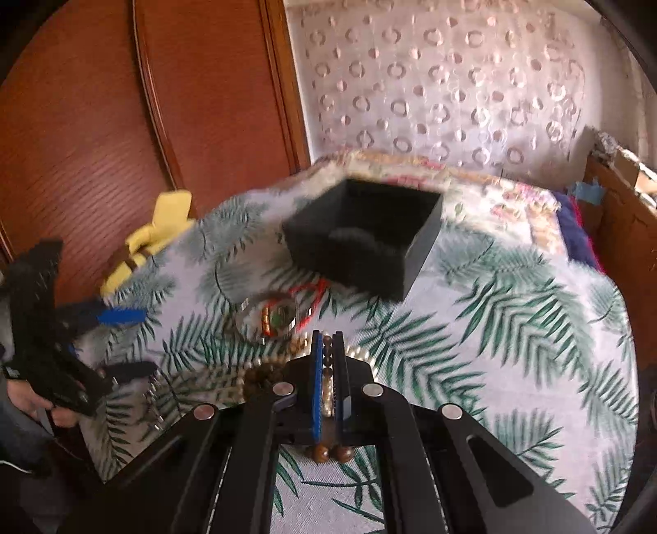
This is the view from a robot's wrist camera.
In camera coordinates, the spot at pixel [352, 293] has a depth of 9.3 in.
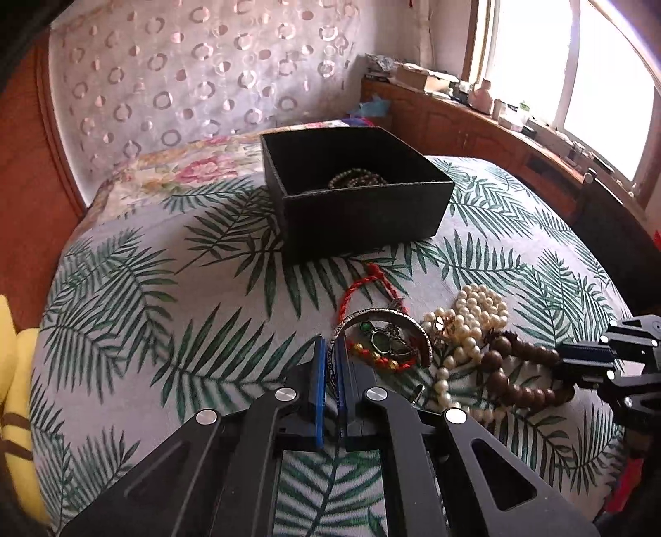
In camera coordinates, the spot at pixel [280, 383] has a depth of 5.0 in.
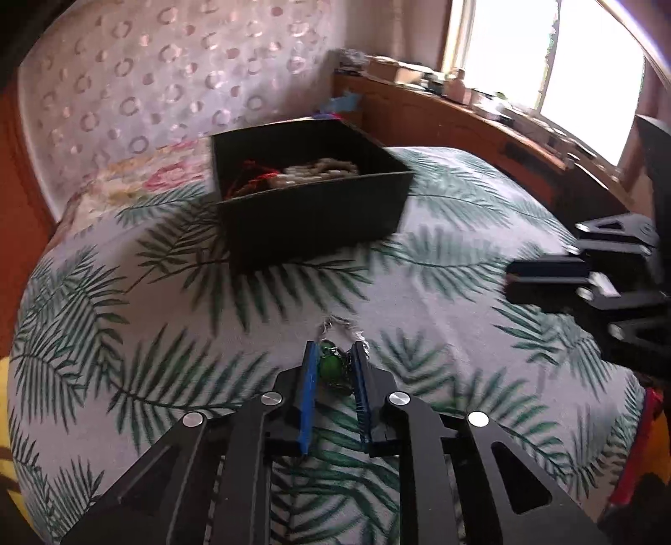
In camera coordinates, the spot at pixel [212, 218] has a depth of 7.7 in.
